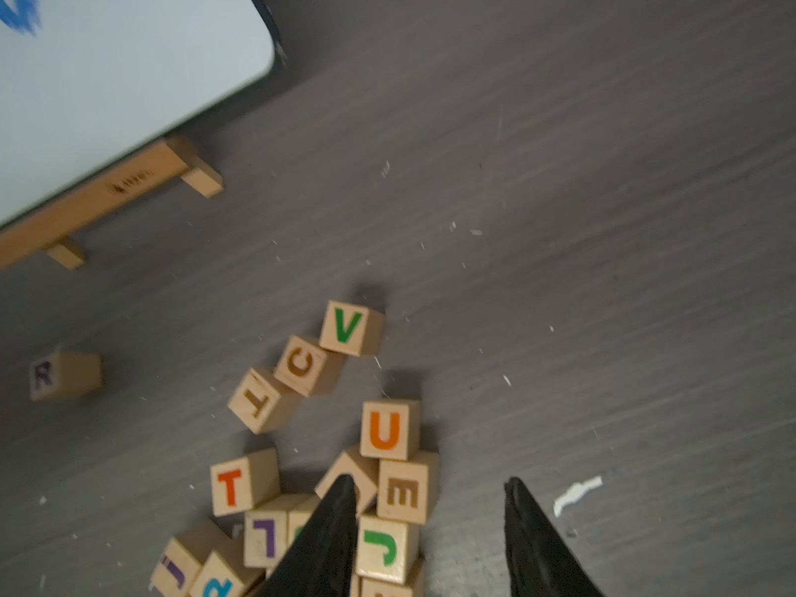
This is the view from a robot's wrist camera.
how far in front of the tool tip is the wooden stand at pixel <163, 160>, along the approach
7.6in in the pointing direction.
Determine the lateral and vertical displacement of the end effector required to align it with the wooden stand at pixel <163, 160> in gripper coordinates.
Aligning the claw with the wooden stand at pixel <163, 160> in the gripper's frame takes 8.0in to the left and 2.6in up.
